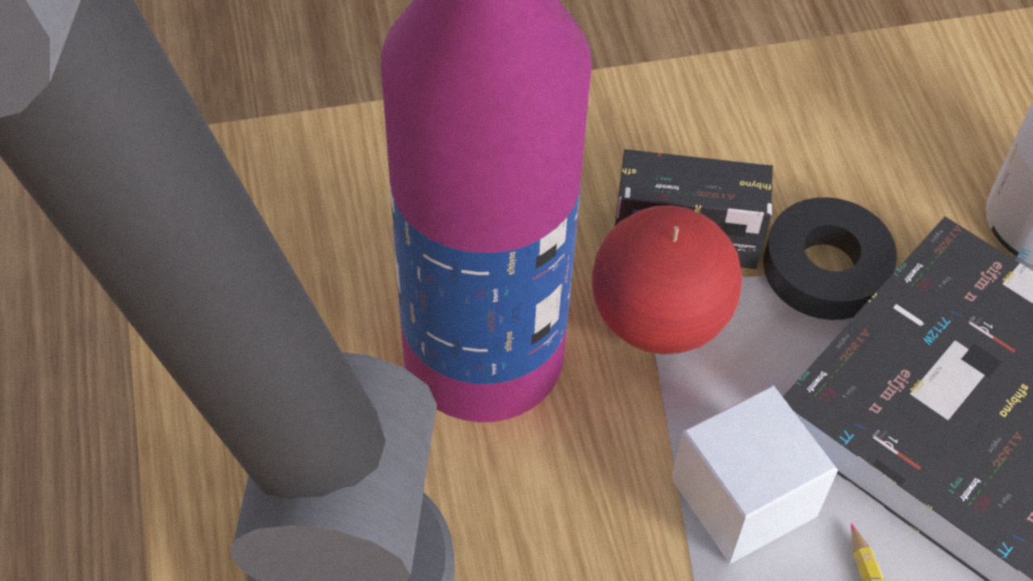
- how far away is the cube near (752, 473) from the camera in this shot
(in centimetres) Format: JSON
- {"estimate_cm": 71.6}
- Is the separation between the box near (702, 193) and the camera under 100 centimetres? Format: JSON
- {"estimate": true}
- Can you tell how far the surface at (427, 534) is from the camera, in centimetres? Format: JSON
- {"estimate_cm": 71.6}
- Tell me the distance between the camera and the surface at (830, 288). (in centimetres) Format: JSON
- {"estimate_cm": 82.0}
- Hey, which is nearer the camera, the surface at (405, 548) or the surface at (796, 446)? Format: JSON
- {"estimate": "surface at (405, 548)"}
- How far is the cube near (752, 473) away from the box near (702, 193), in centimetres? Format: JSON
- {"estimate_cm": 17.2}
